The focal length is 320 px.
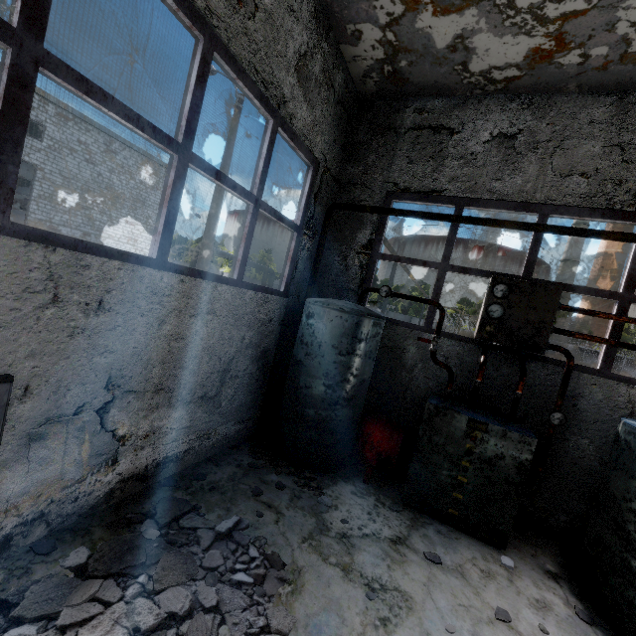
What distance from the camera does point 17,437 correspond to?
8.30 feet

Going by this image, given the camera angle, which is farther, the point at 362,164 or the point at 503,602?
the point at 362,164

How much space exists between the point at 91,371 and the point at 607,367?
6678 mm

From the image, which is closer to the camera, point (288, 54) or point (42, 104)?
point (288, 54)

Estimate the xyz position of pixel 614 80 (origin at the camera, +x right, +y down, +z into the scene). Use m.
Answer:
(4.39, -3.51, 4.71)

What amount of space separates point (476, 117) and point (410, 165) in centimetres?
129

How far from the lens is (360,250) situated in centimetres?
635

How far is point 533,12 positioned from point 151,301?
5.86 meters

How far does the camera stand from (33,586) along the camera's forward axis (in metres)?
2.46

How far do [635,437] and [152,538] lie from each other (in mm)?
5401

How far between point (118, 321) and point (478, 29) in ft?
19.6

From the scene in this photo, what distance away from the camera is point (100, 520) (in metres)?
3.23

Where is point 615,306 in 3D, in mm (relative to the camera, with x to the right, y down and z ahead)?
(4490, -172, 4797)

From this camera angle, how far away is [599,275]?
5653 cm

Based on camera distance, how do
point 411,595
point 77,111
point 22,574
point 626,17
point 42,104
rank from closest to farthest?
point 22,574
point 411,595
point 626,17
point 42,104
point 77,111

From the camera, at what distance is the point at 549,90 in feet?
17.0

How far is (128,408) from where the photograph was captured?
3379 millimetres

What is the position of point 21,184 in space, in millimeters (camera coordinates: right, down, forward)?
(-21236, -9569, 22766)

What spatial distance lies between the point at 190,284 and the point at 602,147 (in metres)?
6.38

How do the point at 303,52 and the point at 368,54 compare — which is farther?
the point at 368,54

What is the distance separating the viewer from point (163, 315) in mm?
3486

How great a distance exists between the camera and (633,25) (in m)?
3.91

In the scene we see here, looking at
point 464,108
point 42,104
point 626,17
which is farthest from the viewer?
point 42,104
